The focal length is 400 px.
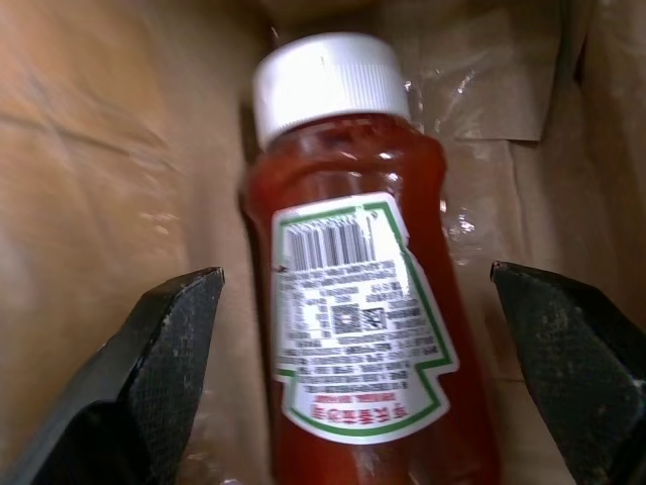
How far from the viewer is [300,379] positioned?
0.10m

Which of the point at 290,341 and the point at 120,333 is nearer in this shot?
the point at 120,333

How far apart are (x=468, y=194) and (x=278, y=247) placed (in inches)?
2.62

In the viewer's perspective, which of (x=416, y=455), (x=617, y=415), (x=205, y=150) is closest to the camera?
(x=617, y=415)

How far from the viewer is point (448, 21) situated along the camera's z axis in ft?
0.45

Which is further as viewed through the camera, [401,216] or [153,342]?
[401,216]

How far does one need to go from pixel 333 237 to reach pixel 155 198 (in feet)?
0.17

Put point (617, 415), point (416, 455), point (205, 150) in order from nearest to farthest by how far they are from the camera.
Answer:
point (617, 415) < point (416, 455) < point (205, 150)

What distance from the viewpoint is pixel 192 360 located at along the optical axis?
0.08 m

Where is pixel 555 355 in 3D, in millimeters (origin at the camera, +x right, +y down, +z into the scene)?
(46, 22, 76)

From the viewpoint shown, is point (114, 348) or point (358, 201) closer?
point (114, 348)

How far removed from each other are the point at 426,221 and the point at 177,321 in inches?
2.54

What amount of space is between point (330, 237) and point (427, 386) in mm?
42

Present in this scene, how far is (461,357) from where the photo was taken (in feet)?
0.32

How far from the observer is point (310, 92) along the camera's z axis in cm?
11.0

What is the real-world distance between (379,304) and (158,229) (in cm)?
6.2

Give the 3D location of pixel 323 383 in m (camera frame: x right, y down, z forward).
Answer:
(0.001, 0.034, 0.096)

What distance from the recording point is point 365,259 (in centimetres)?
9.7

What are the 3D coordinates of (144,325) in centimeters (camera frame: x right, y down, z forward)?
(-3.0, 1.4, 6.8)

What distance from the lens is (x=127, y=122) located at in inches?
4.17

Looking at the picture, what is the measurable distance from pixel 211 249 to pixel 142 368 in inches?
2.39

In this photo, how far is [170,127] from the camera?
0.12 metres

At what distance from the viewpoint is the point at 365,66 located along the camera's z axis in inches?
4.42
